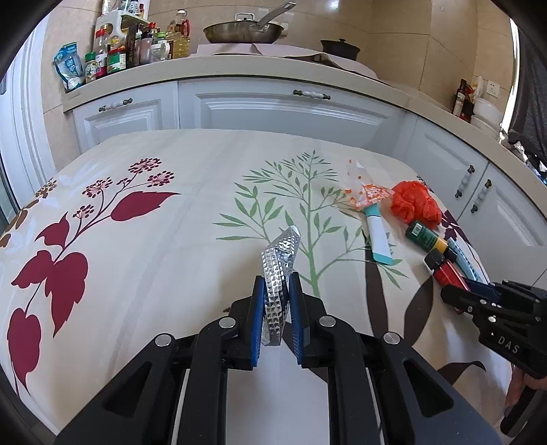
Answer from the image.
Camera-to-point at column 288, row 276 range?
12.0 centimetres.
Depth check: is the point at column 124, row 353 in front of the point at column 124, row 88 from the camera's point of view? (yes/no)
Yes.
23 centimetres — is the point at column 323, row 65 closer than that to the camera? (yes/no)
No.
